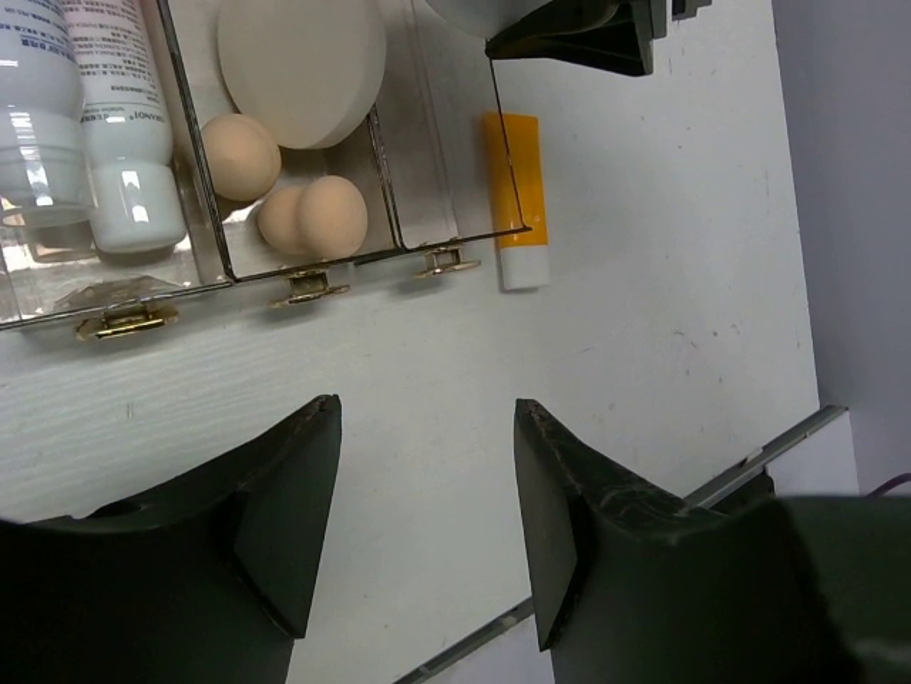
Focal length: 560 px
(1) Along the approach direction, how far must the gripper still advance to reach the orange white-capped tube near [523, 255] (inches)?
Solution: Roughly 8 inches
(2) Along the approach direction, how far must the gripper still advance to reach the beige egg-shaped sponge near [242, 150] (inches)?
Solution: Roughly 5 inches
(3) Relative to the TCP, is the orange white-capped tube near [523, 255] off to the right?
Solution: Yes
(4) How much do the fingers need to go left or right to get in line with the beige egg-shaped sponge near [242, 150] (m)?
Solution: Left 0.08 meters
